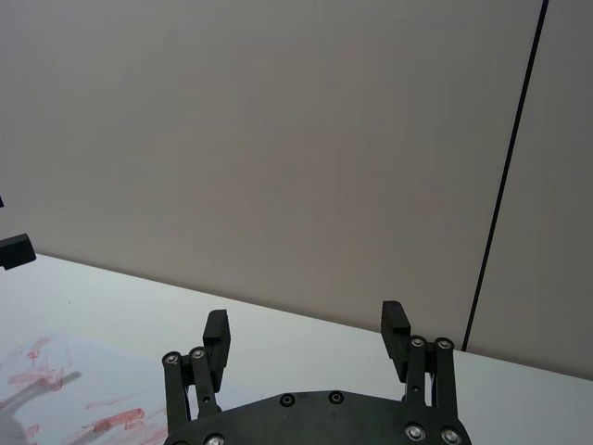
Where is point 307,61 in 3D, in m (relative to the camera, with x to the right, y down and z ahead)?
(0.010, -0.187, 0.421)

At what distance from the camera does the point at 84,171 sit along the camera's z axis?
0.56 metres

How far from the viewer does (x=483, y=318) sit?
44.4cm

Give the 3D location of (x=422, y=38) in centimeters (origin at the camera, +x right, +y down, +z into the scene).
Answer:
(13.0, -19.4, 38.0)

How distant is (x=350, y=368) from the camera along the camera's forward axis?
0.41 m

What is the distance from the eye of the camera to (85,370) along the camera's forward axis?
15.42 inches

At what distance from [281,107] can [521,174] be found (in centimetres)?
28.2

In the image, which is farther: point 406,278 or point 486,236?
point 406,278

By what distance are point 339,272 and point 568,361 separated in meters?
0.29

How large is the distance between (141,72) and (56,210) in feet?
0.93

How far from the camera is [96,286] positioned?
0.54 m

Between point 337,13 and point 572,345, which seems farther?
point 572,345

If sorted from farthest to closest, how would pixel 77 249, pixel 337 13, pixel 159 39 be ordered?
pixel 77 249, pixel 159 39, pixel 337 13

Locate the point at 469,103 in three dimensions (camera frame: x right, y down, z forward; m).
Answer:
(0.183, -0.128, 0.386)

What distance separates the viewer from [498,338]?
0.45 metres

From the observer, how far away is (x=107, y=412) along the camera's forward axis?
1.131 ft

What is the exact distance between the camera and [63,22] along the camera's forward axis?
49.1 centimetres

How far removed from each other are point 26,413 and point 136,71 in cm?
41.1

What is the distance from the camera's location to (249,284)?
527 millimetres

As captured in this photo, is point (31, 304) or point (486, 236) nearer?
point (486, 236)

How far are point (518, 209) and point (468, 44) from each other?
0.605 ft

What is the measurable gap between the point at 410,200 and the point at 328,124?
132 mm

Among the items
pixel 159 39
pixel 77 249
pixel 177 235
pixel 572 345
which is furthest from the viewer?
pixel 77 249
